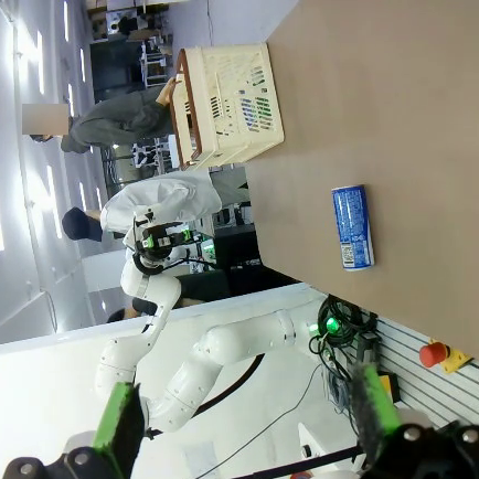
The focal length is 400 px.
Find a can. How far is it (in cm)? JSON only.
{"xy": [351, 226], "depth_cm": 61.6}
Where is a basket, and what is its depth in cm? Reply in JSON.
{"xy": [231, 89], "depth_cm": 84.3}
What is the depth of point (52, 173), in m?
4.123
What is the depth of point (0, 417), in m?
1.675
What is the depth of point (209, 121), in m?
0.839
